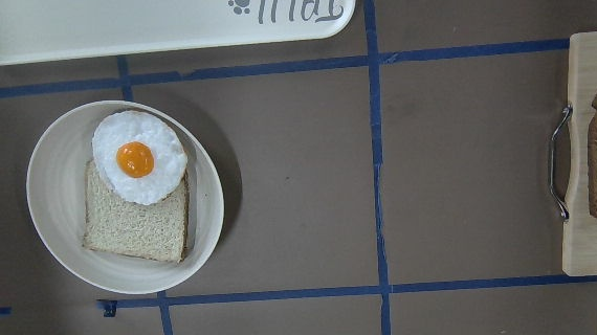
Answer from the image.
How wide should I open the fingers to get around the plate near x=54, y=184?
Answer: 200 mm
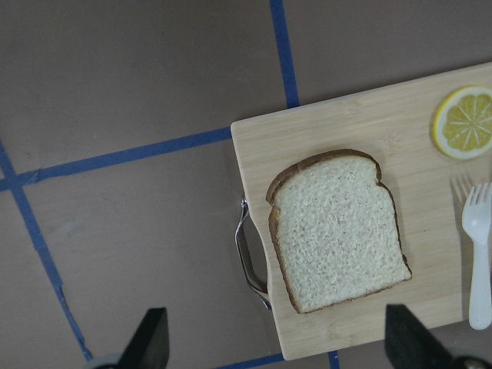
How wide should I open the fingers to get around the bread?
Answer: 104 mm
